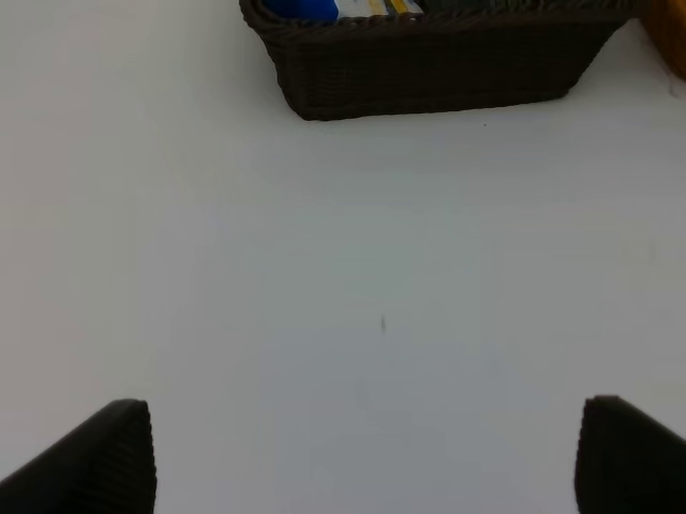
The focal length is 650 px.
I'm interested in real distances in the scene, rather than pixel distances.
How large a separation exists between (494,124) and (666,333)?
0.208 meters

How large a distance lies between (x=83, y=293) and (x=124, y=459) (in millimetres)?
336

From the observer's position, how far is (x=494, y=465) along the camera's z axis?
1.194 ft

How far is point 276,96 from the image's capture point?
534mm

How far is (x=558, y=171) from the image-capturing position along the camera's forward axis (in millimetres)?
500

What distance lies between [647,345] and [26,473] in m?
0.398

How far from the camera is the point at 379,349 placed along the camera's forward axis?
403mm

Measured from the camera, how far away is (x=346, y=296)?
1.395 ft

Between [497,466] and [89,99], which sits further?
[89,99]

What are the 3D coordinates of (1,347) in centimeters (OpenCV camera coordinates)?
(-20.8, 5.2, 39.3)

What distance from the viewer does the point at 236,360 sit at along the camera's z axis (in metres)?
0.395

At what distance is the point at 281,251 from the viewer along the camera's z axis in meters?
0.444

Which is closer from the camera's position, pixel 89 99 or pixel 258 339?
pixel 258 339

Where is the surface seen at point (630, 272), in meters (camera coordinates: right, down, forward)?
(0.192, 0.008, 0.447)

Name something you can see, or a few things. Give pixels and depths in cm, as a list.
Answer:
- dark basket [429, 70]: 48.2 cm

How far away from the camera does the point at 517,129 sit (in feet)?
1.721

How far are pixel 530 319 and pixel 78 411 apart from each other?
0.278 metres
